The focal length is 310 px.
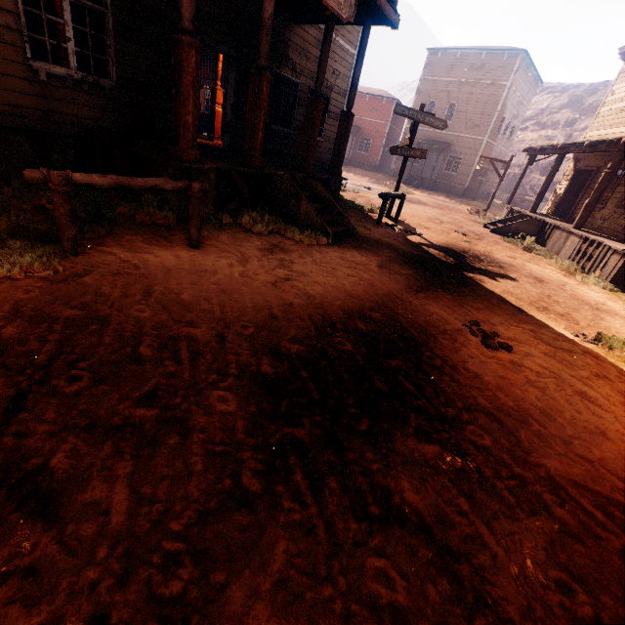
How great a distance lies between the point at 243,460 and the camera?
1.87 meters

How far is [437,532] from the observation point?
1746 millimetres

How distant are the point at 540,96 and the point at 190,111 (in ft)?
263

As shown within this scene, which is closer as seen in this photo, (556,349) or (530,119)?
(556,349)

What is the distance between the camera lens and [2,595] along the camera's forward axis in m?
1.19

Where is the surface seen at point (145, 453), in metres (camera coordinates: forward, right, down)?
(1.79, -0.95, 0.81)

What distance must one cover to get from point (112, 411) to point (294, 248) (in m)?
4.18

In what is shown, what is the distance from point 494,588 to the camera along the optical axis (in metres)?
1.56

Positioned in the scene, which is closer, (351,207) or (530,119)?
(351,207)

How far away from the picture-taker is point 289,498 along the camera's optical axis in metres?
1.73

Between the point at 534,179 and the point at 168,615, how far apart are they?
52.0m

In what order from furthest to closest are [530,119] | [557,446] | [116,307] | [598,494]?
[530,119] > [116,307] > [557,446] > [598,494]

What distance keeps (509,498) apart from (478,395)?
1.05 metres

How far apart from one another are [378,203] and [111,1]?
1047 centimetres

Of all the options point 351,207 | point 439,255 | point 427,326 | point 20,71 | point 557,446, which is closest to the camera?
point 557,446

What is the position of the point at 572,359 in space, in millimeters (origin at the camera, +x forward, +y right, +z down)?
(4012, 3341, 608)

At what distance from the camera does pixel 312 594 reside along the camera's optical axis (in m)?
1.39

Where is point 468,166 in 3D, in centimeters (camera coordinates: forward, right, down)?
(2845, 1418, -1329)

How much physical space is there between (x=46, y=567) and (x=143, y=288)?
2541 mm

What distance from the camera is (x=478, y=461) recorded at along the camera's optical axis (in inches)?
88.6

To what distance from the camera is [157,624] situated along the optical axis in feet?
3.97

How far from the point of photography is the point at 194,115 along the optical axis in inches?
199

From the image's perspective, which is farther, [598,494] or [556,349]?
[556,349]
